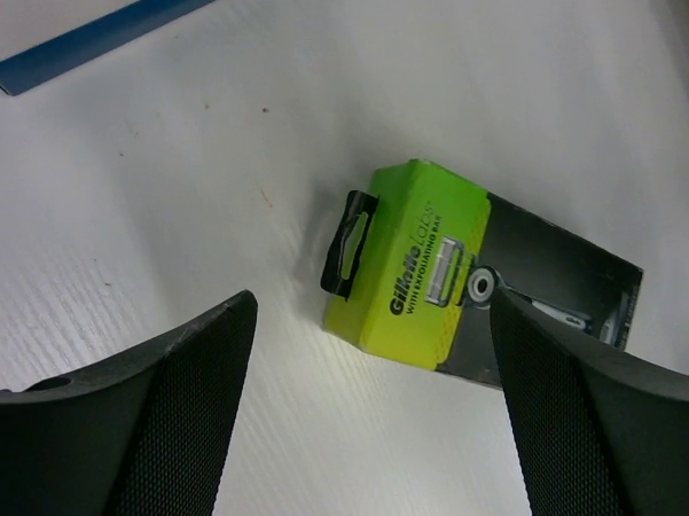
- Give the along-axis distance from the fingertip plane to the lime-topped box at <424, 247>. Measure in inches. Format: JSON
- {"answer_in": 2.3}
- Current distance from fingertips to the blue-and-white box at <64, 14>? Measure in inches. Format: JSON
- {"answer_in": 6.2}
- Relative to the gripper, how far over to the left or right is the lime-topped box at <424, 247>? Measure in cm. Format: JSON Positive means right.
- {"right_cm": 2.7}
